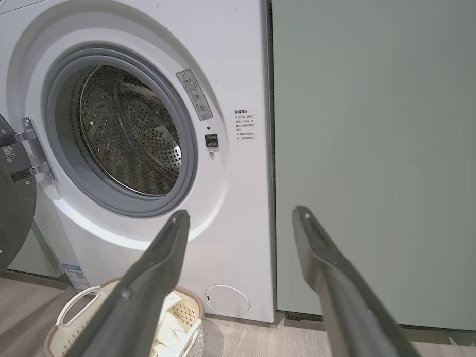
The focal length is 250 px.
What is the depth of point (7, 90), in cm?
47.5
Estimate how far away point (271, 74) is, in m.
0.368
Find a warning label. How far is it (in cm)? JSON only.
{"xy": [191, 86], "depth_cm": 40.8}
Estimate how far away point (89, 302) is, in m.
0.583
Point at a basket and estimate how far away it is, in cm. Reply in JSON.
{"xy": [187, 310], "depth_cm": 54.0}
